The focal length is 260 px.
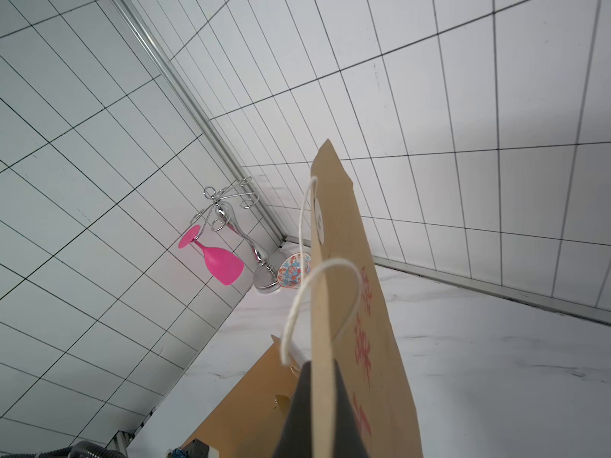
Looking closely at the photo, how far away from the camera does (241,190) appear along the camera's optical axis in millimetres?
902

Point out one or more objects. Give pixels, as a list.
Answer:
- held file bag [395,416]

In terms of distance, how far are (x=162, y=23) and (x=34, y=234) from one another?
0.523m

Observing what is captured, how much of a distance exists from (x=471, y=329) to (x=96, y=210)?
2.885ft

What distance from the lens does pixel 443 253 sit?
53.9 cm

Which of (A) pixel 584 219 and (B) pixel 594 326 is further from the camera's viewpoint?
(B) pixel 594 326

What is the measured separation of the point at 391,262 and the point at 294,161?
35.6cm

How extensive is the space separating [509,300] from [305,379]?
57.4 centimetres

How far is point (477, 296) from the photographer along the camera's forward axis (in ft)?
1.694

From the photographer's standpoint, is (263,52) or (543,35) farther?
(263,52)

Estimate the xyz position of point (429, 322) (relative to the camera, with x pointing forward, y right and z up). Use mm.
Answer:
(528, 264, -184)

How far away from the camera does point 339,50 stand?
15.18 inches

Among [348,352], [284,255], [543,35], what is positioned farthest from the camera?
[284,255]

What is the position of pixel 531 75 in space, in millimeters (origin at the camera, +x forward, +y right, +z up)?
(262, 243, 154)

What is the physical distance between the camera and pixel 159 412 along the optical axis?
2.374 ft

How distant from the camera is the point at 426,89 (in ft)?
1.119

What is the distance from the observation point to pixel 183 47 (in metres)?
0.622

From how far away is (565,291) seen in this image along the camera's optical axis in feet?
1.354
